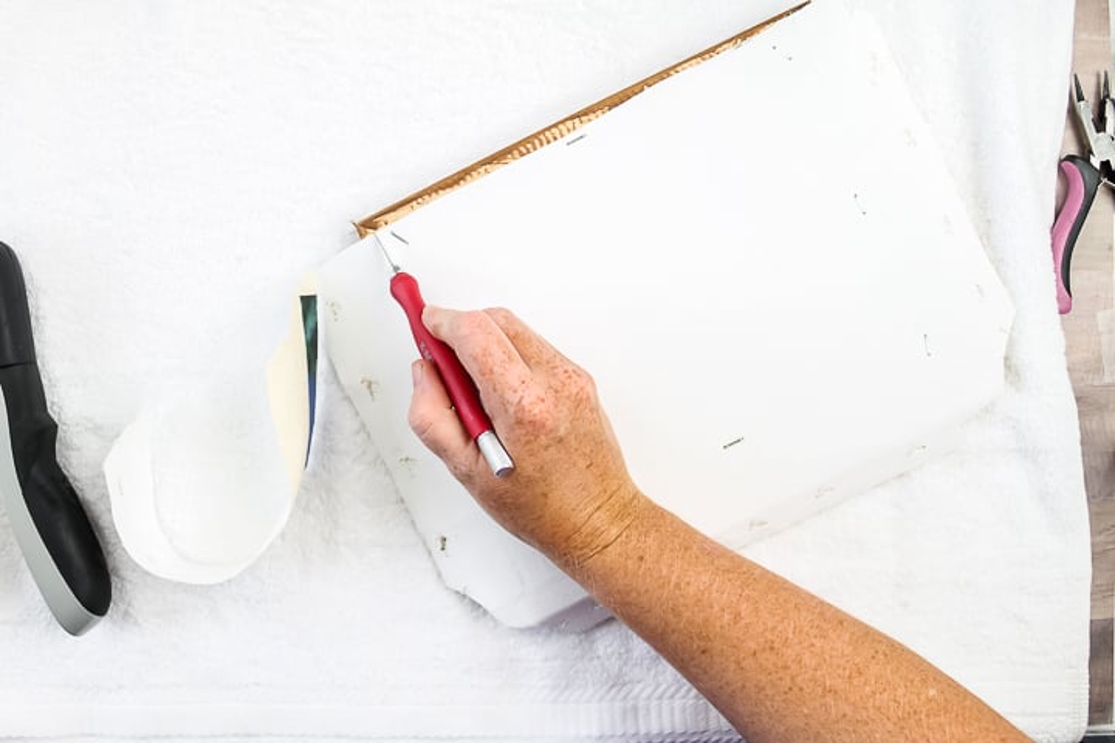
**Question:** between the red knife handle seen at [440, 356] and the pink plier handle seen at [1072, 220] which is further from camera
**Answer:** pink plier handle

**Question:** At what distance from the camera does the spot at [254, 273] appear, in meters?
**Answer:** 0.578

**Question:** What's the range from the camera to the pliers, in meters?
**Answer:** 0.629

